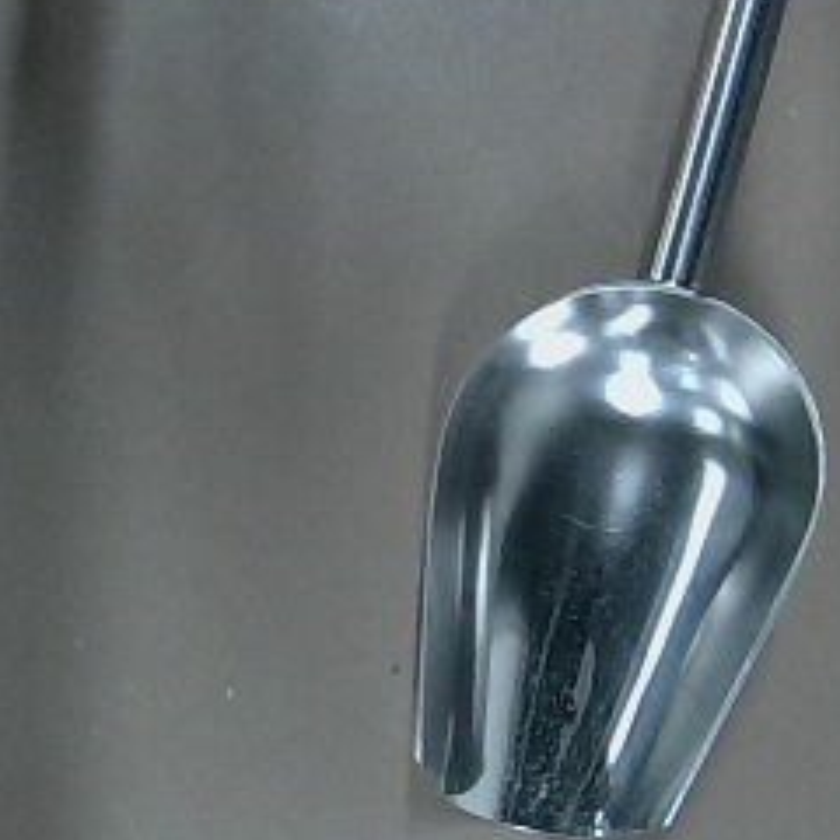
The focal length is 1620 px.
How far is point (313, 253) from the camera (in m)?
0.451
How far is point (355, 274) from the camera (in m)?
0.451
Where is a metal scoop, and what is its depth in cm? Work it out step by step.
Position in the image: (631, 442)
Opposite edges: (524, 320), (819, 448)
Size in pixels = √((819 − 524)² + (448 − 320)²) = 322 px
Actual size ≈ 8.2 cm
Distance from the camera = focal length × actual size / size in pixels = 1620 × 8.2 / 322 = 41.3 cm
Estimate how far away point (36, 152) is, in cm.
44.9
